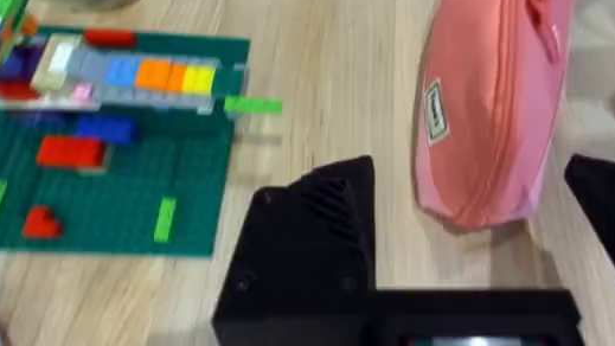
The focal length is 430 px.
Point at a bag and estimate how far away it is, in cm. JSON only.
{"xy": [497, 50], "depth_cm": 23.6}
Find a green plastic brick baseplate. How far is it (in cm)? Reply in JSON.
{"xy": [172, 166], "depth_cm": 27.8}
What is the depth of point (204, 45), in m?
0.321
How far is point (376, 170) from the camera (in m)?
0.293
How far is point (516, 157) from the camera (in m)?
0.229
